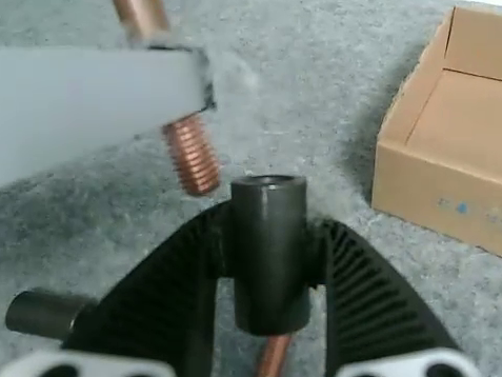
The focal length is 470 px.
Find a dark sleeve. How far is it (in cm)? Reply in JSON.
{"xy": [267, 207], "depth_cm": 10.7}
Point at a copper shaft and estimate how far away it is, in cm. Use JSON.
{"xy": [272, 361], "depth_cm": 20.2}
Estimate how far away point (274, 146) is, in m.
0.309
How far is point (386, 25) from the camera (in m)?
0.418
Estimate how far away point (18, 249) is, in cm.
25.8
